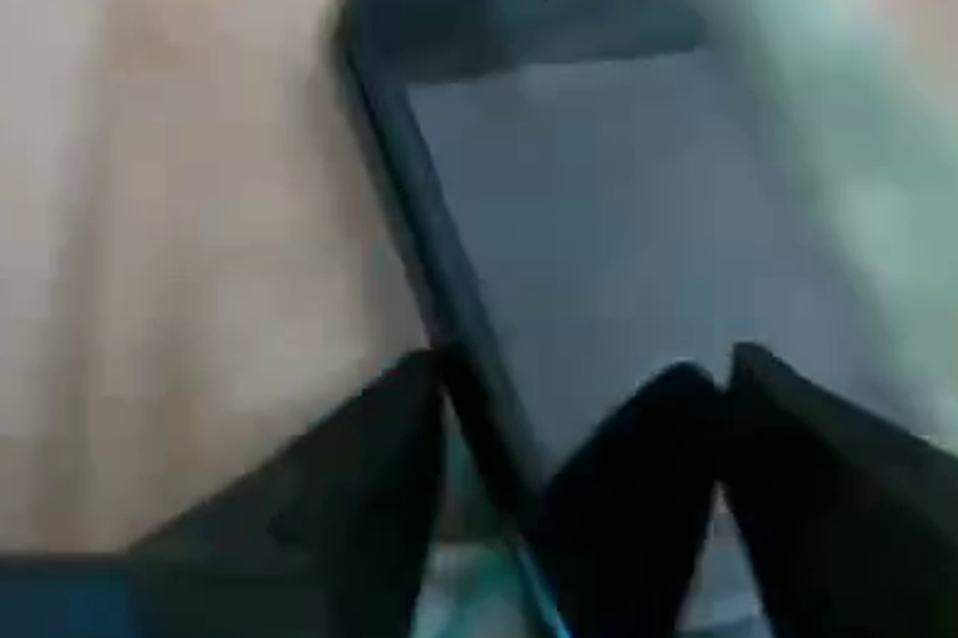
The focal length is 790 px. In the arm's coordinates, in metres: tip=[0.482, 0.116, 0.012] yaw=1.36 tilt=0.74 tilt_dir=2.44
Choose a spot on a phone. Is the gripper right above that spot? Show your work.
Phone: at (590, 199)
Where the gripper would land: (596, 381)
Error right in the picture ≈ -0.002 m
Error up in the picture ≈ 0.025 m
Picture right, in the arm's axes = (cos(yaw), sin(yaw)) = (cos(1.36), sin(1.36)) = (0.209, 0.978)
Picture up, in the arm's axes = (-sin(yaw), cos(yaw)) = (-0.978, 0.209)
Move = error right × picture right + error up × picture up = -0.002 × (0.209, 0.978) + 0.025 × (-0.978, 0.209) = (-0.025, 0.003) m
New position = tip + move = (0.482, 0.116) + (-0.025, 0.003) = (0.457, 0.119) m
Length of the move = √((-0.025)² + 0.003²) = 0.025 m
Lined up (within 0.02 m)? 0.025 ≥ 0.02, so no
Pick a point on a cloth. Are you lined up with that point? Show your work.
Cloth: at (910, 250)
Where the gripper would land: (596, 381)
Error right in the picture ≈ 0.068 m
Error up in the picture ≈ 0.027 m
Picture right, in the arm's axes = (cos(yaw), sin(yaw)) = (cos(1.36), sin(1.36)) = (0.209, 0.978)
Picture up, in the arm's axes = (-sin(yaw), cos(yaw)) = (-0.978, 0.209)
Move = error right × picture right + error up × picture up = 0.068 × (0.209, 0.978) + 0.027 × (-0.978, 0.209) = (-0.012, 0.072) m
New position = tip + move = (0.482, 0.116) + (-0.012, 0.072) = (0.470, 0.188) m
Length of the move = √((-0.012)² + 0.072²) = 0.073 m
Lined up (within 0.02 m)? 0.073 ≥ 0.02, so no
